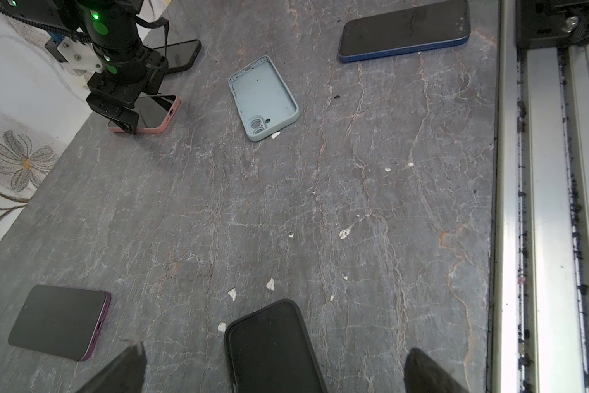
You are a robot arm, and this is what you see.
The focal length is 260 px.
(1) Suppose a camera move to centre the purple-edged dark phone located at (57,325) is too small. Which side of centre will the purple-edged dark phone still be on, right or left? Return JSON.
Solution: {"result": "left"}
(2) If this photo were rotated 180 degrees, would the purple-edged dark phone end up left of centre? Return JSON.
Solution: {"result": "no"}
